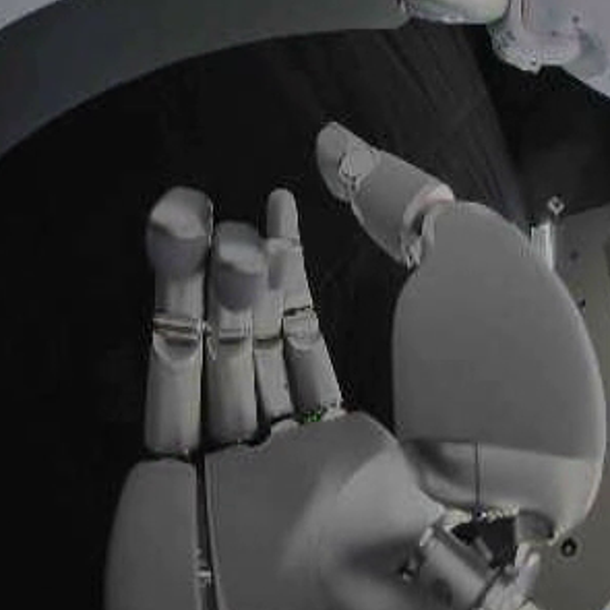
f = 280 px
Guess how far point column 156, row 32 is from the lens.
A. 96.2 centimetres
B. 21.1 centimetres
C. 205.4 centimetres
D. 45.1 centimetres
B. 21.1 centimetres

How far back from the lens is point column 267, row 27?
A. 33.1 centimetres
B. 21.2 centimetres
A. 33.1 centimetres

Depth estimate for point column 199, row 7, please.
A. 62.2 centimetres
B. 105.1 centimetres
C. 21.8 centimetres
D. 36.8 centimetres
C. 21.8 centimetres

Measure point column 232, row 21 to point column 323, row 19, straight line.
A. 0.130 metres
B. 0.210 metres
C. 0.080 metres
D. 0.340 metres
B. 0.210 metres

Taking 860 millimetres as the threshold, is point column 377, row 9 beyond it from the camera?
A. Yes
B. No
B. No

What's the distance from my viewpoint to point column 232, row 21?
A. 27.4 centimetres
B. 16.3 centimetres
A. 27.4 centimetres

